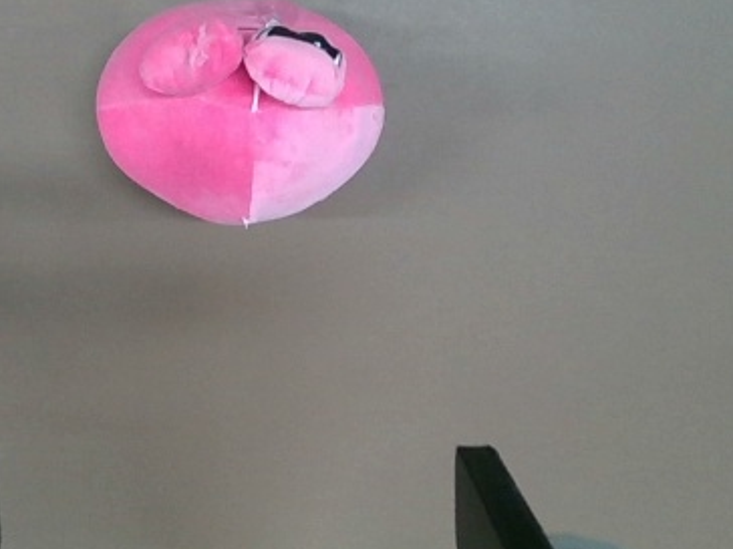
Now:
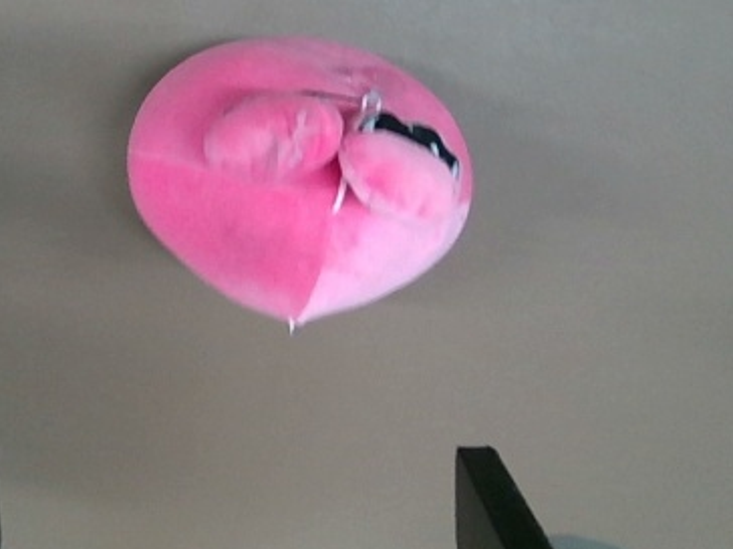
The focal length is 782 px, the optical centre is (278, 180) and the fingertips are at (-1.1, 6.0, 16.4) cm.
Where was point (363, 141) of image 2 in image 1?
[258, 45]
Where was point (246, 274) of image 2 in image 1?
[199, 183]
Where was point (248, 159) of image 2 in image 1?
[171, 72]
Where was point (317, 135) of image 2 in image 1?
[217, 42]
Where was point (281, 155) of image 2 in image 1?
[192, 60]
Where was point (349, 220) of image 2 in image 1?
[267, 116]
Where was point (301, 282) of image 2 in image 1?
[241, 178]
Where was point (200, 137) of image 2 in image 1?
[137, 70]
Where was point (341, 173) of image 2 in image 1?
[250, 77]
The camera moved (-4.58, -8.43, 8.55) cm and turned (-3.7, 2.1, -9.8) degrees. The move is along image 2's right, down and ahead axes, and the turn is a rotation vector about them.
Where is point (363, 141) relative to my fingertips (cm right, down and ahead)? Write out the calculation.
Match in image 1: (258, 45)
Lens distortion: small
Without the rotation = (258, 45) rotated by (3.7, -2.1, 9.8) degrees = (257, -12)
Shift in y = -12 − 141 = -153 px
Pixels from centre = -12 − 180 = -192 px
Depth = (focal length × move down − pixels from centre × move ahead) ÷ shift = (782 × (-8.43) − (-192) × 8.55) ÷ (-153) = (-6592.26 − (-1641.6)) ÷ (-153) = -4950.66 ÷ (-153) = 32.4 cm
Right of the camera = (x − centre x) × depth ÷ focal length = (363 − 278) × 32.4 ÷ 782 = 3.5 cm
Down from the camera = (y − centre y) × depth ÷ focal length = (141 − 180) × 32.4 ÷ 782 = -1.6 cm
Offset = (right, down, depth) − fingertips = (3.5, -1.6, 32.4) − (-1.1, 6.0, 16.4) = (4.6, -7.6, 16.0) cm
Would the fingertips close on that exact spot? no
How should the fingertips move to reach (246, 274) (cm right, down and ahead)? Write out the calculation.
Match in image 1: (199, 183)
Lens distortion: small
Without the rotation = (199, 183) rotated by (3.7, -2.1, 9.8) degrees = (175, 117)
Shift in y = 117 − 274 = -157 px
Pixels from centre = 117 − 180 = -63 px
Depth = (focal length × move down − pixels from centre × move ahead) ÷ shift = (782 × (-8.43) − (-63) × 8.55) ÷ (-157) = (-6592.26 − (-538.65)) ÷ (-157) = -6053.61 ÷ (-157) = 38.6 cm
Right of the camera = (x − centre x) × depth ÷ focal length = (246 − 278) × 38.6 ÷ 782 = -1.6 cm
Down from the camera = (y − centre y) × depth ÷ focal length = (274 − 180) × 38.6 ÷ 782 = 4.6 cm
Offset = (right, down, depth) − fingertips = (-1.6, 4.6, 38.6) − (-1.1, 6.0, 16.4) = (-0.5, -1.4, 22.2) cm
Would the fingertips close on that exact spot? no
